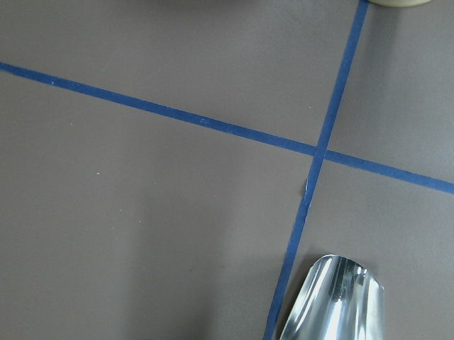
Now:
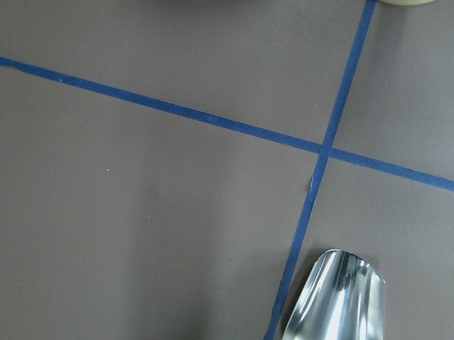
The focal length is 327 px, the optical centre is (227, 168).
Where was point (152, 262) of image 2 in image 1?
[143, 268]
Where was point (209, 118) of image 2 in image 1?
[201, 120]
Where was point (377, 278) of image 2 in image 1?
[376, 284]
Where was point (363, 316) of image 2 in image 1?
[362, 326]
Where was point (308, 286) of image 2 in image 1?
[303, 293]
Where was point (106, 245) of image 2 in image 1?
[95, 251]
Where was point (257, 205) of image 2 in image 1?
[250, 209]
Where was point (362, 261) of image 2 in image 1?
[360, 267]
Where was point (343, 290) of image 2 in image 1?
[340, 300]
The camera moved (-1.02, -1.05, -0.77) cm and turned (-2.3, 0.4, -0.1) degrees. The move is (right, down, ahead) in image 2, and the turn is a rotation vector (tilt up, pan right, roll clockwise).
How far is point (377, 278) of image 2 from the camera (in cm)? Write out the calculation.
In image 1: (376, 284)
Lens distortion: small
With the camera's turn undone = (376, 284) rotated by (2.3, -0.4, 0.1) degrees = (371, 269)
Shift in y = 269 - 278 = -9 px, too small to triangulate
Depth by eye ≈ 32.9 cm
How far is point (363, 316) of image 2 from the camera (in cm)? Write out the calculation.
In image 1: (362, 326)
Lens distortion: small
With the camera's turn undone = (362, 326) rotated by (2.3, -0.4, 0.1) degrees = (357, 310)
Shift in x = 357 - 363 = -6 px, too small to triangulate
Depth by eye ≈ 32.7 cm
